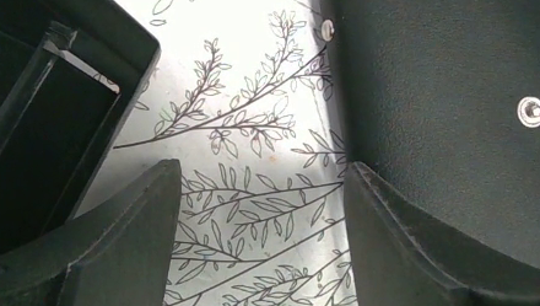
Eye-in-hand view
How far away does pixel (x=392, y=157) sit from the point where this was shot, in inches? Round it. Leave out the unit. 6
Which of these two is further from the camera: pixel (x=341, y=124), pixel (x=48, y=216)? pixel (x=341, y=124)
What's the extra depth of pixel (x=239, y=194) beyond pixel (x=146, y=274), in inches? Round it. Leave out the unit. 2
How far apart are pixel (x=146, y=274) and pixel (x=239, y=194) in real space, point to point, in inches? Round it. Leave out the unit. 2
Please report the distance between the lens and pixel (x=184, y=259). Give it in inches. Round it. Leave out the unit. 6
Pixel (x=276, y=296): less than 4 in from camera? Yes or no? no
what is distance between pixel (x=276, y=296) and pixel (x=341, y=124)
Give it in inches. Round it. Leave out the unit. 2
